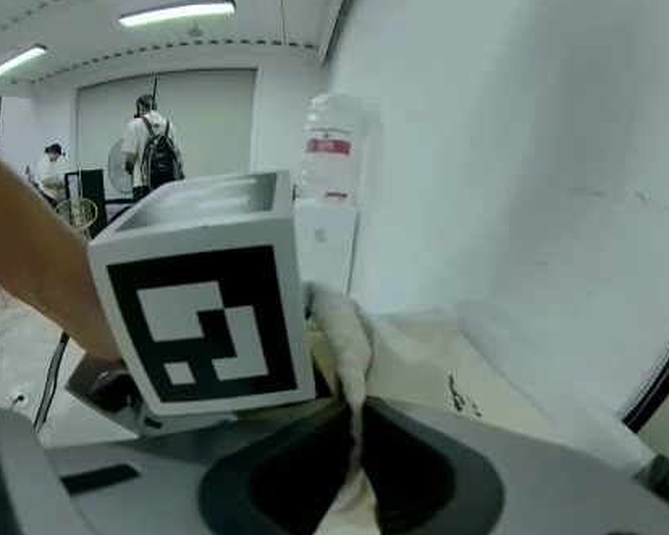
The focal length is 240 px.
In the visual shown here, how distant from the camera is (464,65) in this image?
1.238 ft

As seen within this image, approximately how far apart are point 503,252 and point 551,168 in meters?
0.135

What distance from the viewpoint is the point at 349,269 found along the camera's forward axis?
48.45 inches

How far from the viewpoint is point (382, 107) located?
0.872m

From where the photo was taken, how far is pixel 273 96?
11.817 ft

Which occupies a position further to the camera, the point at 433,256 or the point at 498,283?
the point at 433,256

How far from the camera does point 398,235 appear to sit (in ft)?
2.290

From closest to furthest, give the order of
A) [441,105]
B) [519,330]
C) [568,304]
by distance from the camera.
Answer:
[568,304] → [519,330] → [441,105]

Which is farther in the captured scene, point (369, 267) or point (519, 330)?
point (369, 267)

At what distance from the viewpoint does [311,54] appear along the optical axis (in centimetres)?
335.9

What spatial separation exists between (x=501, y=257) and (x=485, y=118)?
0.246 metres

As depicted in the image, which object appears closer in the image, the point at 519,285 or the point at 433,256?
the point at 519,285

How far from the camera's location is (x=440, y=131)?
0.481m

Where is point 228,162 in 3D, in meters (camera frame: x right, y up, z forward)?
(-1.900, 1.866, 4.066)

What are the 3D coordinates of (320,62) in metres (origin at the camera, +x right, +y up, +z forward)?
(-0.296, 3.368, 3.380)

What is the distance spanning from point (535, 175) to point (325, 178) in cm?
96.4

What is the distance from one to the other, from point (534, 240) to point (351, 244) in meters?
0.945

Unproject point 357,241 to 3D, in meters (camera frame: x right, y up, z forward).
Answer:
(0.111, 0.125, 1.161)

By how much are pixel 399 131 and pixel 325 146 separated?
43.3cm

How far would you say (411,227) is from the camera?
61.7 cm

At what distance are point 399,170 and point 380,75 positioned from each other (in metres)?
0.576

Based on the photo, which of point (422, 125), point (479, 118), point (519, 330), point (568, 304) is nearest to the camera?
point (568, 304)

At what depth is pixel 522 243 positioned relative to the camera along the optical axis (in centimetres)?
27.4
